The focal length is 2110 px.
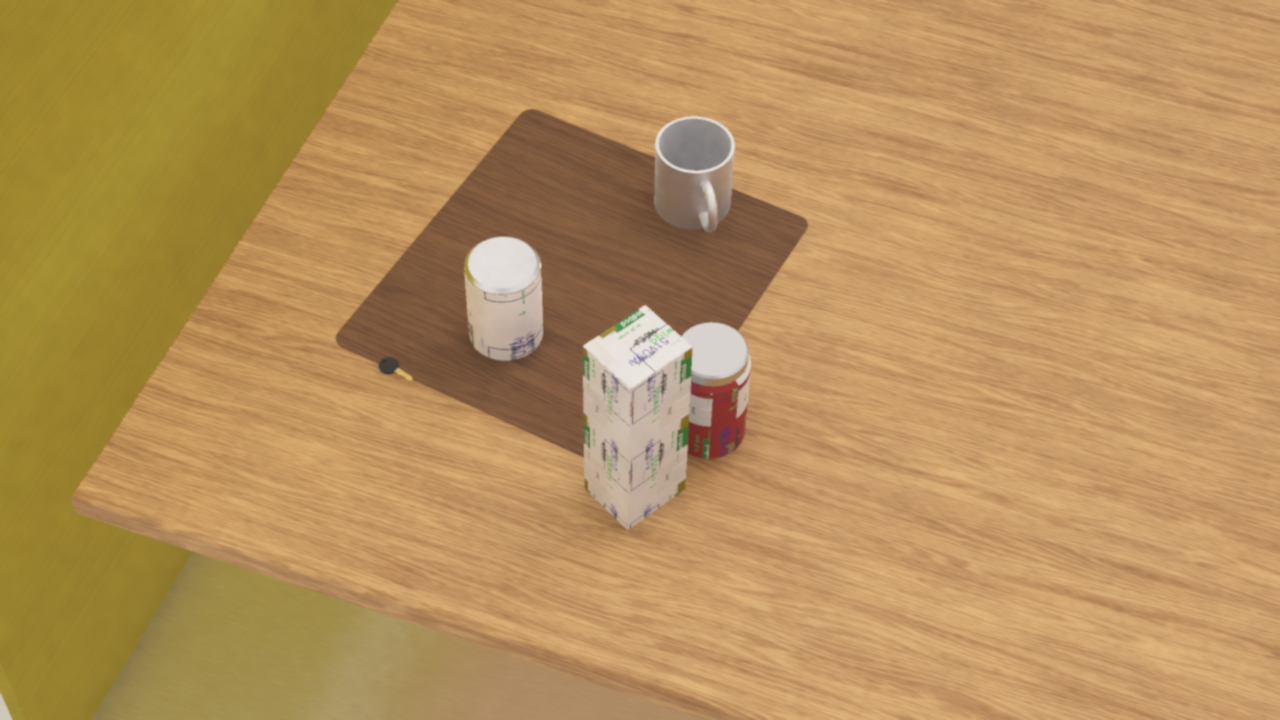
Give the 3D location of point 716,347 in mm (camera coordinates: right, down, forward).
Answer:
(71, -12, 1950)

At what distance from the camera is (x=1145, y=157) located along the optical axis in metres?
2.292

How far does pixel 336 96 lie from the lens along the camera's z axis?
233.4 cm

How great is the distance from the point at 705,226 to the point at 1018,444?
0.395 meters

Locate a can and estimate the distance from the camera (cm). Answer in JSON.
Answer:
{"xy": [504, 298], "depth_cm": 202.1}

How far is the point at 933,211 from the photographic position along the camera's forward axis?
7.341ft

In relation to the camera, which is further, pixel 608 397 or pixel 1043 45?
pixel 1043 45

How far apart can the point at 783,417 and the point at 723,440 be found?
0.088 m

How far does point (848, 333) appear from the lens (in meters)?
2.130

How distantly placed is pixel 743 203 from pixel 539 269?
301mm

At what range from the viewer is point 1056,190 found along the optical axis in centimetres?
225.9

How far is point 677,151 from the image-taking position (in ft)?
7.316

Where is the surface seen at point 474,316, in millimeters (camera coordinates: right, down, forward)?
(-162, -43, 2062)

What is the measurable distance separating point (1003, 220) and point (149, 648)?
3.960ft

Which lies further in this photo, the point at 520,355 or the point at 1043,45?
the point at 1043,45

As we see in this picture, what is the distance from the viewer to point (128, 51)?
7.245 ft

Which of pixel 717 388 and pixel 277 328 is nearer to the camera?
pixel 717 388

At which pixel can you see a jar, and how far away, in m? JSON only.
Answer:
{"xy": [717, 389], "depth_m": 1.941}

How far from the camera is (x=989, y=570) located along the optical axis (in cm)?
195.3
